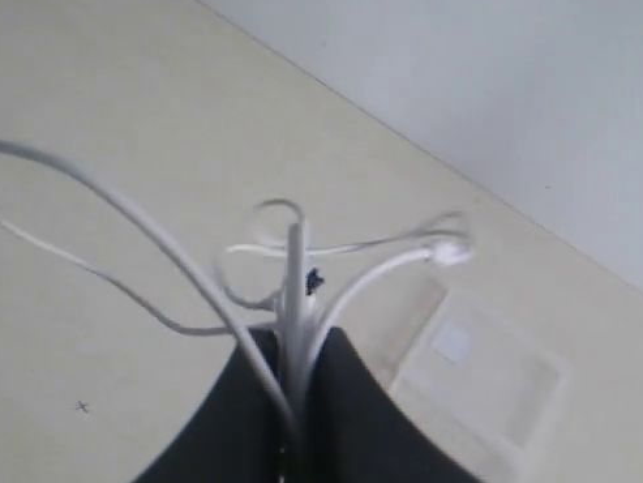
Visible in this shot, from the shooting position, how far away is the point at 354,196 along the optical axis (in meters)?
0.58

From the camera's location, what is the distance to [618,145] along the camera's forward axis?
1.665 ft

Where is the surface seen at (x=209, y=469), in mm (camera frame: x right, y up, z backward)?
(-13, -26, -75)

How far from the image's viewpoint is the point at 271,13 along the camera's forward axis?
0.62m

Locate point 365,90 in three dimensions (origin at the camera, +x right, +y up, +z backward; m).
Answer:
(0.043, 0.146, -0.617)

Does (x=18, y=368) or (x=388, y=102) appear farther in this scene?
(x=388, y=102)

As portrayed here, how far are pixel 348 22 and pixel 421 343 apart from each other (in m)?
0.29

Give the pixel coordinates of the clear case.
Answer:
(484, 368)

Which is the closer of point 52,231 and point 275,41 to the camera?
point 52,231

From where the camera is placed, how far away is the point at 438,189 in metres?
0.61

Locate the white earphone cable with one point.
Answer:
(63, 166)

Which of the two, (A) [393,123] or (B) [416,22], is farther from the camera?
(A) [393,123]

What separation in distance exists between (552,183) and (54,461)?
0.44 m

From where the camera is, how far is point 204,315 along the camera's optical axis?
0.48 meters

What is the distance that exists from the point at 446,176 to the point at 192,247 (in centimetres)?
26.1

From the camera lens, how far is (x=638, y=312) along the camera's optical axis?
1.960ft

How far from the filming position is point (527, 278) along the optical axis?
0.58 metres

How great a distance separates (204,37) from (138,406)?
38.0cm

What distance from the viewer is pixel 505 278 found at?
22.78 inches
